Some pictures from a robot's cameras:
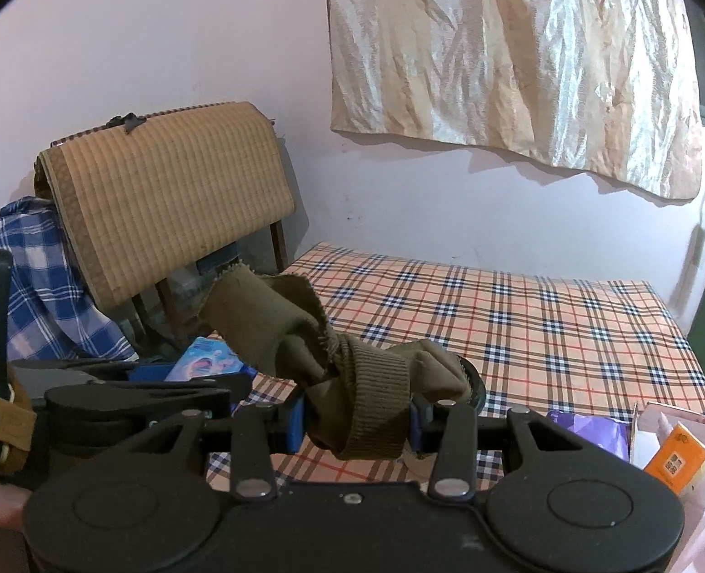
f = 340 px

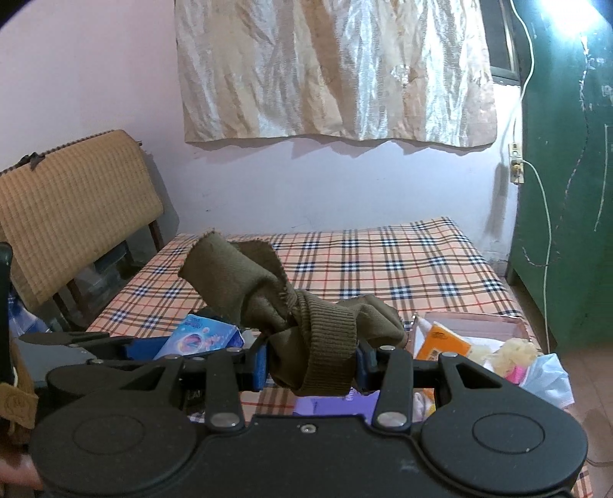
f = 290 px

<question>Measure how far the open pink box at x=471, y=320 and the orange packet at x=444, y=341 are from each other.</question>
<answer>I get 157 millimetres.</answer>
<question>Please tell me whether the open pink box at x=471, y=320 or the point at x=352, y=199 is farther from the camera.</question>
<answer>The point at x=352, y=199 sits farther back.</answer>
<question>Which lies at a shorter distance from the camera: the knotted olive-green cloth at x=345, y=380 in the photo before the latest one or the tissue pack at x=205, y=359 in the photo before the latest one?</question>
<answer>The knotted olive-green cloth is the nearer one.</answer>
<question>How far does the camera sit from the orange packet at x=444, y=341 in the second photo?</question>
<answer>Around 286 millimetres.</answer>
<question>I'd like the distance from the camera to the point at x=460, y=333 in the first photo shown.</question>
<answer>The camera is 525 millimetres from the point at x=460, y=333 in the first photo shown.</answer>
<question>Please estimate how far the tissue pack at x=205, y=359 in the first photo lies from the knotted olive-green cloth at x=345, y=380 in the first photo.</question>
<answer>About 140 millimetres, straight-line.</answer>
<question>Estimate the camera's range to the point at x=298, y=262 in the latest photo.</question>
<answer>That's 656 millimetres.</answer>
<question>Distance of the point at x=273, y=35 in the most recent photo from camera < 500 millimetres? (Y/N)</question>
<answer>N.</answer>
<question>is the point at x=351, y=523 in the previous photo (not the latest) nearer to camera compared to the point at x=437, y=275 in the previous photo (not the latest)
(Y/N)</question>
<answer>Y.</answer>
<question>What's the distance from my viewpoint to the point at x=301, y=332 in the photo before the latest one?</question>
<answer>Maybe 117 millimetres.</answer>
